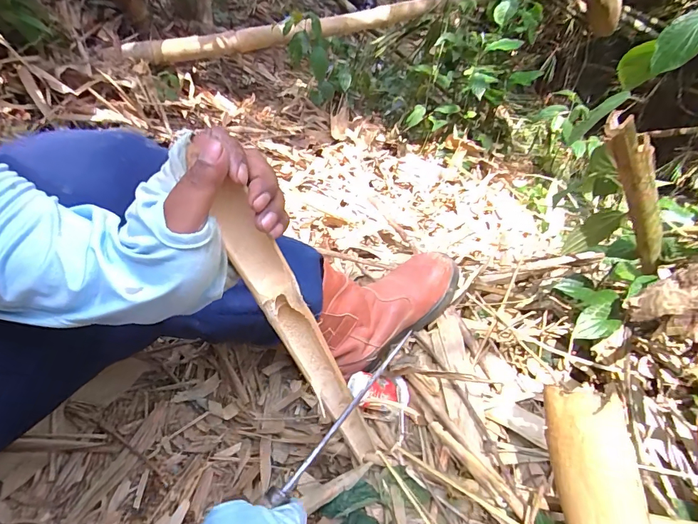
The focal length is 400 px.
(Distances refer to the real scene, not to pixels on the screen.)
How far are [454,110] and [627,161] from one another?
155.7cm

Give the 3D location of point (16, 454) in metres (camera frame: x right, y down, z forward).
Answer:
(-0.381, 0.221, 0.462)

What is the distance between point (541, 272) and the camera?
2.760ft

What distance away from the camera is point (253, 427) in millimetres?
559

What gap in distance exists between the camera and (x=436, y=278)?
663 mm

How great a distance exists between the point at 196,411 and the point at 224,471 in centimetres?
9.3

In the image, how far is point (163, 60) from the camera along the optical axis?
4.659ft

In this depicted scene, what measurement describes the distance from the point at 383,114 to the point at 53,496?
2.256 meters

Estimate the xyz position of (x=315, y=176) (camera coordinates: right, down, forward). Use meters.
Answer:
(-0.106, -0.275, 1.289)

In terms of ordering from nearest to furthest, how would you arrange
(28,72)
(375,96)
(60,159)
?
1. (60,159)
2. (28,72)
3. (375,96)

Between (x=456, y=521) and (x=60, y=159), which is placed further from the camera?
(x=456, y=521)

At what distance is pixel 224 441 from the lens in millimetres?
543

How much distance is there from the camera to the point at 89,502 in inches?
17.34

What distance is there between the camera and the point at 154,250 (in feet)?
0.783

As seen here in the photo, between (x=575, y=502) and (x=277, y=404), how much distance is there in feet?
1.271

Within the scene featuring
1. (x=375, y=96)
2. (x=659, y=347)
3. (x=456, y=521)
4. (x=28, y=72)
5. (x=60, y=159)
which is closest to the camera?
(x=60, y=159)

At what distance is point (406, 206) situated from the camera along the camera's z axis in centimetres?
137.4

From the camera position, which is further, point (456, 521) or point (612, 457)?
point (456, 521)

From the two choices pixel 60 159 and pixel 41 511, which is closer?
pixel 60 159

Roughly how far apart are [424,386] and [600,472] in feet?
0.925

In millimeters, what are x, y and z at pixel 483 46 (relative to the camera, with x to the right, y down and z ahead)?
(586, -940, 1756)

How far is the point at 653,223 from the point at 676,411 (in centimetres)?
28.9

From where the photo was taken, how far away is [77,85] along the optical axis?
1191 millimetres
